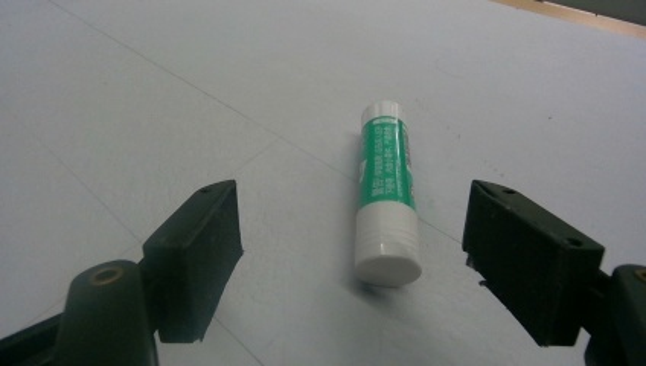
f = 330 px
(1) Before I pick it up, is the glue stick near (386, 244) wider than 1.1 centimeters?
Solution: Yes
